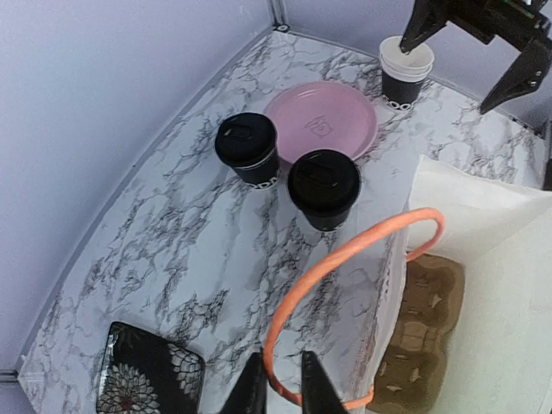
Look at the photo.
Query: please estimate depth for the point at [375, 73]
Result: 54.0 cm
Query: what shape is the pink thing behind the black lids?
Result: it's round.
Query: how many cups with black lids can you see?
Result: there are two cups with black lids.
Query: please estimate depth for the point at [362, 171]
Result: 46.2 cm
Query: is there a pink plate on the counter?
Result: yes, there is
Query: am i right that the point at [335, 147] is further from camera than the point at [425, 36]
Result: Yes
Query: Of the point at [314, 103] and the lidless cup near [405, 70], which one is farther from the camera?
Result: The point at [314, 103]
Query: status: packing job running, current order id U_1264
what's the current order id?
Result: the current order id is U_1264.
